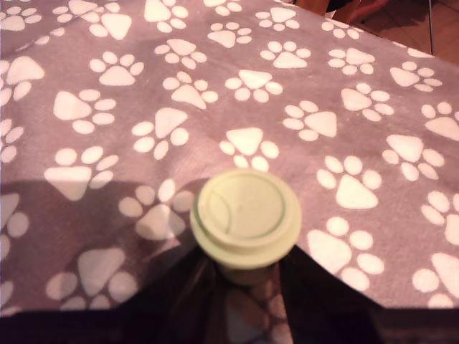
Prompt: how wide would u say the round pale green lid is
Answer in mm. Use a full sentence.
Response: The estimated width of the round pale green lid is 34 millimetres.

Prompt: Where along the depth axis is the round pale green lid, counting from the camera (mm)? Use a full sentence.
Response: The round pale green lid lies at roughly 97 millimetres from the camera.

